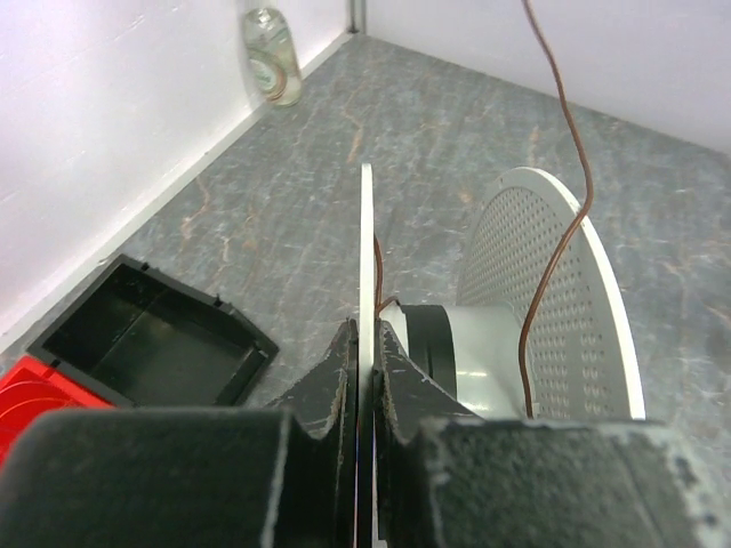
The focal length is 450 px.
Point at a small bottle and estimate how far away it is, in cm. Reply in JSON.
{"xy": [267, 37], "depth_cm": 60.6}
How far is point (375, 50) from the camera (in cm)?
77.2
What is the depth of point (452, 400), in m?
0.084
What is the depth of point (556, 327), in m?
0.183
